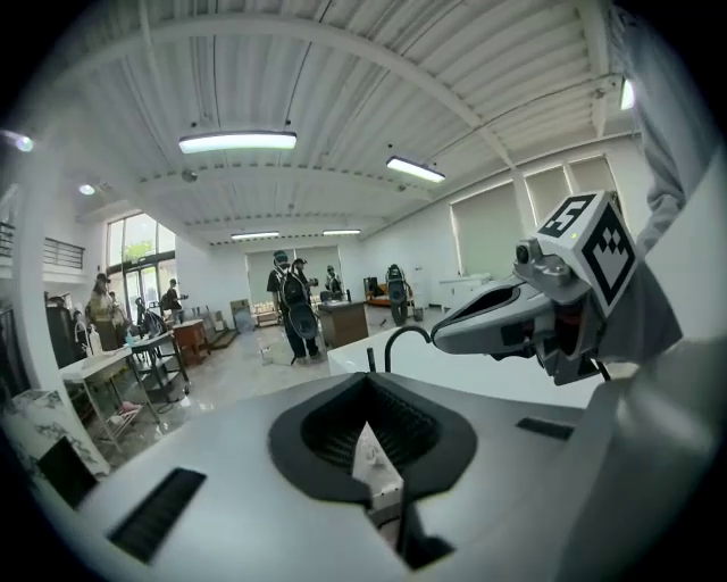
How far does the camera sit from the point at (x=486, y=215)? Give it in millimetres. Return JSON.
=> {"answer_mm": 3001}
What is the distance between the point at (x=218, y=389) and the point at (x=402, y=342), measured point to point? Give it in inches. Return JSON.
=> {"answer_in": 91.4}
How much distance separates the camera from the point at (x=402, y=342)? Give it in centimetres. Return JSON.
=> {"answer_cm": 123.9}
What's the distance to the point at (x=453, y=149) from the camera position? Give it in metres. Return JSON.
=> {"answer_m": 2.054}
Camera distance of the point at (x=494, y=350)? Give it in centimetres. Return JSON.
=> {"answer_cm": 10.5}
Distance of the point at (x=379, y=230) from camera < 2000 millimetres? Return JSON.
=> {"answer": false}
